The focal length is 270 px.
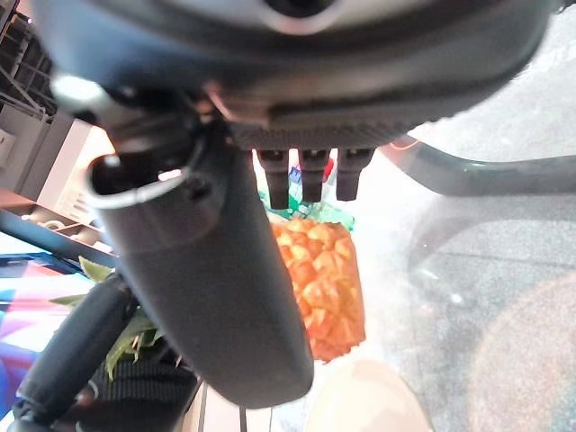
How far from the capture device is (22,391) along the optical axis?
0.158m

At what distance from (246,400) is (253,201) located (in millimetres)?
62

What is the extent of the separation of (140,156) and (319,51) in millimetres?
39

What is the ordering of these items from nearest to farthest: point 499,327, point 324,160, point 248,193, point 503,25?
point 503,25 < point 248,193 < point 324,160 < point 499,327

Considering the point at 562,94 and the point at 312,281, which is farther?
the point at 562,94

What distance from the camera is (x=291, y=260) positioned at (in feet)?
0.388

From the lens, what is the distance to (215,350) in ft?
0.225

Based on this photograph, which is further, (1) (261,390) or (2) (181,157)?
(1) (261,390)

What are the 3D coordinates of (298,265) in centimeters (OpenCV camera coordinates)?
(0.5, 1.8, 11.7)

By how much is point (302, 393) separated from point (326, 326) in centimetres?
2.5

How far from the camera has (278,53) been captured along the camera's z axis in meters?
0.045

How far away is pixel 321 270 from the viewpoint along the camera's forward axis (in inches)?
4.67

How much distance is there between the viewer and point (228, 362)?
0.236 feet

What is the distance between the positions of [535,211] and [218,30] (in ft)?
1.997

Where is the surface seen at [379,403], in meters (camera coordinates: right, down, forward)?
(0.081, 0.157, 0.237)

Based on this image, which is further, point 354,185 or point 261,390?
point 354,185

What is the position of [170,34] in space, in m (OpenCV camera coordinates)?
(-0.017, -0.028, 0.041)

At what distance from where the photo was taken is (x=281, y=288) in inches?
2.85

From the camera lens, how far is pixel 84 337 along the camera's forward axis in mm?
177

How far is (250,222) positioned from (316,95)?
0.029m

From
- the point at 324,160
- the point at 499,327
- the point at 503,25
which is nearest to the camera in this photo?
the point at 503,25

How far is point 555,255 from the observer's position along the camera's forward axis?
1.359ft
